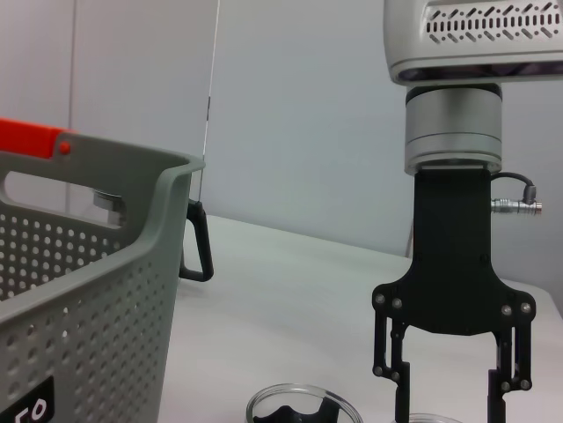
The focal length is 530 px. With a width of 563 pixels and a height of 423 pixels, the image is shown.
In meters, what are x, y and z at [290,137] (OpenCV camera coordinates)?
(0.026, -0.136, 0.943)

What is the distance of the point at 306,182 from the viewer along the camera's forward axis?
0.95 m

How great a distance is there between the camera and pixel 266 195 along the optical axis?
0.97 metres

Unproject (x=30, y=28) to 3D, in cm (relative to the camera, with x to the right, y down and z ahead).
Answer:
(-24.2, -18.3, 53.3)

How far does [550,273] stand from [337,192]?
362mm

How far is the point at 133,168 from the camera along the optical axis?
37.8 cm

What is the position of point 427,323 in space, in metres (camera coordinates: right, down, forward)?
(0.087, 0.063, 0.310)

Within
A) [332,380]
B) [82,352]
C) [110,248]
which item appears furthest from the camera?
[332,380]

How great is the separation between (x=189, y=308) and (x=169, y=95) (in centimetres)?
38.6

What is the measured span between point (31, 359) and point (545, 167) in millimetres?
818

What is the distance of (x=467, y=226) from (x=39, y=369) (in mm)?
229

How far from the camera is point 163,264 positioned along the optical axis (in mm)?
316

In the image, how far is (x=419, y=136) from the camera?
1.007 ft

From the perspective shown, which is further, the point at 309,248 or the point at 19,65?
the point at 309,248

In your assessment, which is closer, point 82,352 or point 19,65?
point 82,352

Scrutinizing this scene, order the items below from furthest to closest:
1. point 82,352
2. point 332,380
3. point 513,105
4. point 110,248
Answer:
point 513,105, point 332,380, point 110,248, point 82,352

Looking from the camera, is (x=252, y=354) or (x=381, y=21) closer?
(x=252, y=354)

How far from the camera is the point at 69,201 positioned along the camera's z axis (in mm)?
633

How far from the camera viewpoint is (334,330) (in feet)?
1.91

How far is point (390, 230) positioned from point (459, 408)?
48.2 centimetres

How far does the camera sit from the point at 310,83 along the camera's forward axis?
915 mm

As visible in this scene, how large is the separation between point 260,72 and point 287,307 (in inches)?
18.59

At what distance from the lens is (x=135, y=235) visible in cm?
38.8
